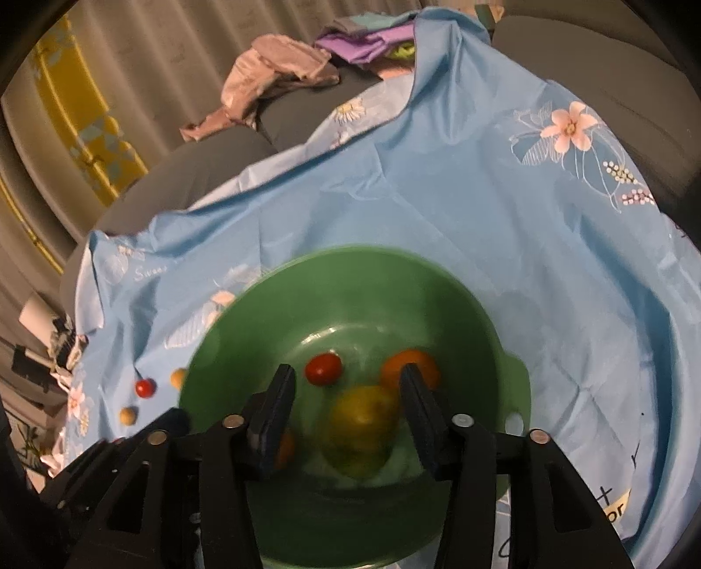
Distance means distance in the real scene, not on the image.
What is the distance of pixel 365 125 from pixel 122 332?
61.8cm

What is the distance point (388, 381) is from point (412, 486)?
0.07m

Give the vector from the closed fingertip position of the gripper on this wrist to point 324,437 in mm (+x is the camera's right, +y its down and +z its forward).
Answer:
(-19, 66, 54)

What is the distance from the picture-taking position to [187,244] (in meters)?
0.49

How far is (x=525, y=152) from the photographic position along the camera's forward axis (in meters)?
0.32

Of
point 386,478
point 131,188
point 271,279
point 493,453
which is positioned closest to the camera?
point 493,453

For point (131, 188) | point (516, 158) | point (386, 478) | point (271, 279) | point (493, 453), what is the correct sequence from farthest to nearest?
point (131, 188), point (516, 158), point (271, 279), point (386, 478), point (493, 453)

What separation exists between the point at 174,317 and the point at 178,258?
0.715ft

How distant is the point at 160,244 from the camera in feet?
1.48

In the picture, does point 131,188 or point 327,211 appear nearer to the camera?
point 327,211

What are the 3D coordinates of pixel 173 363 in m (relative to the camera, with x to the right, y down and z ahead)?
(-0.223, 0.079, 0.284)

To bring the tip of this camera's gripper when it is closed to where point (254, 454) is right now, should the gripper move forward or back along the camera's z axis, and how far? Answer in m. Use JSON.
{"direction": "back", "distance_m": 0.063}

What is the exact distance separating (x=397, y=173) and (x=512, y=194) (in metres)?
0.18

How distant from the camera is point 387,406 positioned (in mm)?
141

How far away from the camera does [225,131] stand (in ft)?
1.46

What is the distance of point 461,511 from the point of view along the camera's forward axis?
42mm

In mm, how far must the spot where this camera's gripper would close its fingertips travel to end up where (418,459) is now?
86

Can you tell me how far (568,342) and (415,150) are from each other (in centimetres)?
38.7

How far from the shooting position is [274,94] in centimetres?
43.1

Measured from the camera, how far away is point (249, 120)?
441mm

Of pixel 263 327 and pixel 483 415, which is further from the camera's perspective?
pixel 263 327

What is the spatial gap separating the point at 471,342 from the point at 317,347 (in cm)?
13.6

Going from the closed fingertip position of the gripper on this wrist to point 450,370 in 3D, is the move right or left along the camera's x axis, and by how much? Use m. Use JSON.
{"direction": "right", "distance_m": 0.066}

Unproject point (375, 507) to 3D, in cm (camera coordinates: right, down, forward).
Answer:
(1.7, 13.5, 13.8)

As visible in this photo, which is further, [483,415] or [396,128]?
[396,128]

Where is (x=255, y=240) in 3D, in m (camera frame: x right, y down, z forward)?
(-0.144, -0.093, 0.390)

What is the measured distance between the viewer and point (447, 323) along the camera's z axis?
0.16 meters
